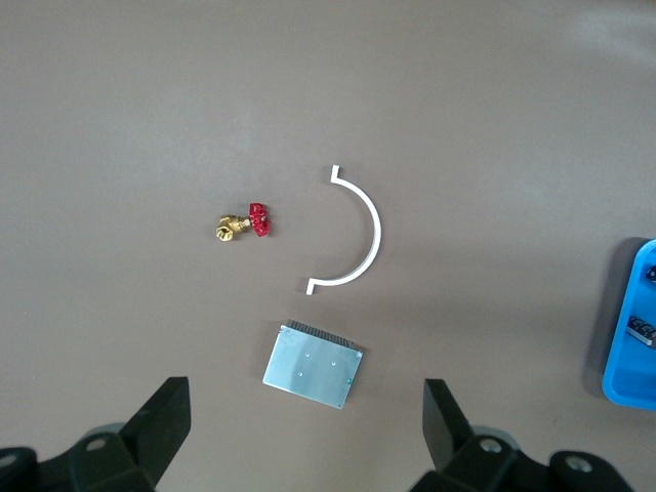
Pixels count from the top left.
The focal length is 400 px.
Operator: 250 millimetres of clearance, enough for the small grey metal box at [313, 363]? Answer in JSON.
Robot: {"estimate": true}
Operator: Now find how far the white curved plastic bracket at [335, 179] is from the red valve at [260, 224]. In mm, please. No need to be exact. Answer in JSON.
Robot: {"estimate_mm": 128}
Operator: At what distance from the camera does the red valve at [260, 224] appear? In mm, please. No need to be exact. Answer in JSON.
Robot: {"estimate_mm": 573}
